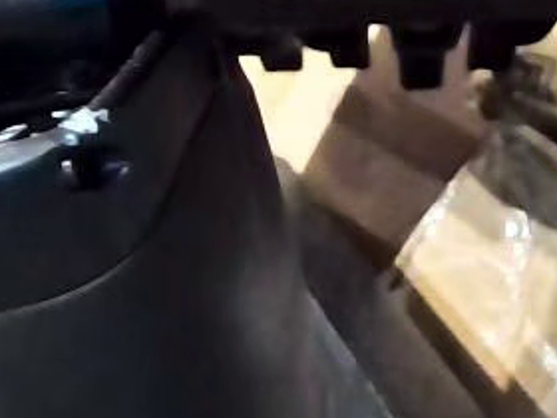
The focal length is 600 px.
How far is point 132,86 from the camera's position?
0.060 meters

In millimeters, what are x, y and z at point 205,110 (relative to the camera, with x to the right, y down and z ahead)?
(-9, -12, 71)

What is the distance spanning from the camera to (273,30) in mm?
82

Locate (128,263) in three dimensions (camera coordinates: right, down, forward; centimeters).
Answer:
(-1.5, 0.5, 6.2)

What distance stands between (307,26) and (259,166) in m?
0.021

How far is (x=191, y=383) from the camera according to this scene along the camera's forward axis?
0.072 metres

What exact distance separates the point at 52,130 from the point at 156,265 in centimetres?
1.7

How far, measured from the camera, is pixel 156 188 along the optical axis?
2.47 inches

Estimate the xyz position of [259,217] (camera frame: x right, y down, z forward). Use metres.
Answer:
(-0.003, 0.001, 0.084)

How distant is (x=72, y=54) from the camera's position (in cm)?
6.4

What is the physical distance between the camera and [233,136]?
0.254ft

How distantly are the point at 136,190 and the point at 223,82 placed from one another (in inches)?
0.88

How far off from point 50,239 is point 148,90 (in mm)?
17

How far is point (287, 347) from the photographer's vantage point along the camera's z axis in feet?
0.296

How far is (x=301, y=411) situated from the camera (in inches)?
3.72

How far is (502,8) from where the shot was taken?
75 mm
